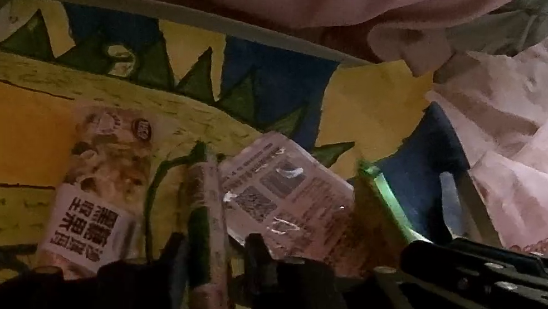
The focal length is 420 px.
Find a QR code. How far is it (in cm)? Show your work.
Position in the image: (251, 200)
Endpoints: (242, 192), (268, 215)
Apparent span = √((268 - 242)² + (215 - 192)²) = 35 px
Real span ≈ 1.9 cm
Depth = focal length · real span / apparent span = 420 · 1.9 / 35 = 22.8 cm
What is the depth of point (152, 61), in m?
0.301
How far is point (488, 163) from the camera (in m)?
0.272
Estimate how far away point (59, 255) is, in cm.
13.1
